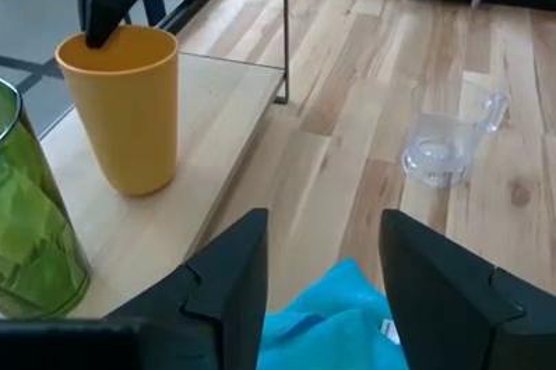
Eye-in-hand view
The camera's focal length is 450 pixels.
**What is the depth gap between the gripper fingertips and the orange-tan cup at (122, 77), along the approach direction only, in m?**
0.206m

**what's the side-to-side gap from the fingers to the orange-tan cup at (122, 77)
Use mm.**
124mm to the left

